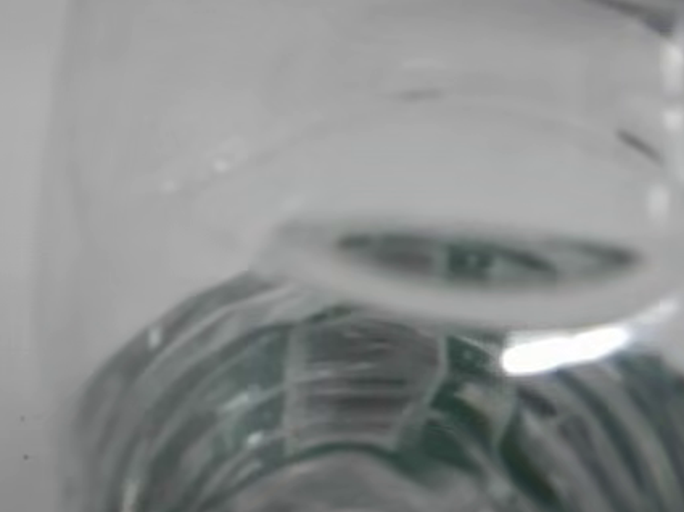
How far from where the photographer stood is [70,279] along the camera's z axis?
24.4cm

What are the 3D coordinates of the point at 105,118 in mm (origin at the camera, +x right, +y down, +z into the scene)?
(-99, -58, 335)

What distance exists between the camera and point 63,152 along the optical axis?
311 millimetres

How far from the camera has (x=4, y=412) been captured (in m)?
0.195

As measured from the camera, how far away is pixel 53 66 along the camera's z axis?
385 millimetres

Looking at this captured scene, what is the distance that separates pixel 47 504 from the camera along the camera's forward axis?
17.4cm

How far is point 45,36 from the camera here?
42.0 centimetres

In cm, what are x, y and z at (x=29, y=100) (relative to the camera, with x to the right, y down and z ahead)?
(-13.6, -6.8, 35.1)

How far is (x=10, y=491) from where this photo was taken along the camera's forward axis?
17.5 centimetres

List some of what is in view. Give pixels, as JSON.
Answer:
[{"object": "bottle", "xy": [432, 363]}]

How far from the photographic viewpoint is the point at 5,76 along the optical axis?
371 millimetres
